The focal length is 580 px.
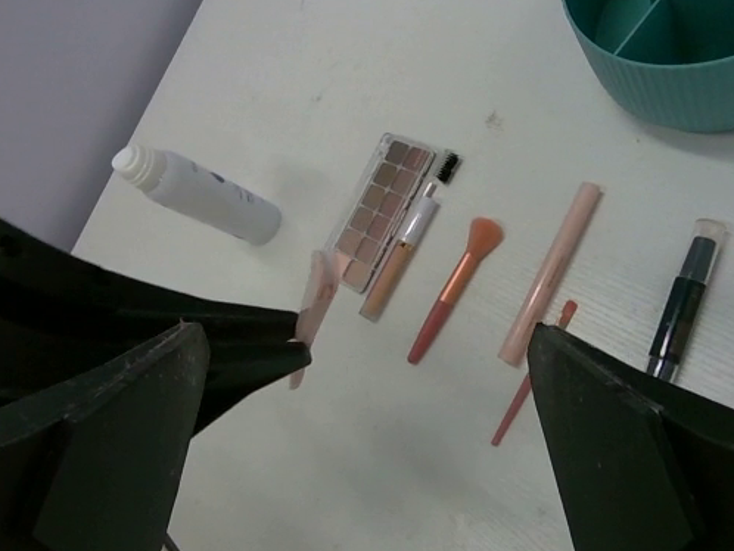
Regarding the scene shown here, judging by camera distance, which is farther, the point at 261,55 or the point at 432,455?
the point at 261,55

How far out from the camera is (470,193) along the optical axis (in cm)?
43.8

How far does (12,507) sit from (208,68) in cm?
68.5

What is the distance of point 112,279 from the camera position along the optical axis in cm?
20.6

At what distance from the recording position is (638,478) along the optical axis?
8.8 cm

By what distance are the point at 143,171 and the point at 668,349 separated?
375 millimetres

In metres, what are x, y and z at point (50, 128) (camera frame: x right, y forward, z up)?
(-0.390, 0.702, 0.181)

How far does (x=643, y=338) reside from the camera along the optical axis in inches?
13.65

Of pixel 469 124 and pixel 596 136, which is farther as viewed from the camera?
pixel 469 124

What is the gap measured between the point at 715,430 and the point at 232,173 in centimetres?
57.3

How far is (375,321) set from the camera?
1.498ft

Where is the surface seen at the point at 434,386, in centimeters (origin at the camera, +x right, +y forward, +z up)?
(4.7, 41.4, -7.8)

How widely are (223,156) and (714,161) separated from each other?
458 millimetres

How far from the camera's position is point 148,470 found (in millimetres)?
112

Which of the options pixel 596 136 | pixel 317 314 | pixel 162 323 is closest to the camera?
pixel 162 323

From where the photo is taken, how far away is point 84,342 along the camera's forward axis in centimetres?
18.9

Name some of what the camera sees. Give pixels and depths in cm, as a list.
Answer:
- palette [381, 209]: 47.7 cm
- thin red pencil [513, 411]: 37.8 cm
- dark tube [680, 307]: 32.9 cm
- orange brush [451, 290]: 41.8 cm
- white bottle [201, 196]: 47.3 cm
- long pink stick [550, 271]: 38.1 cm

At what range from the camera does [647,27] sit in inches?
11.82
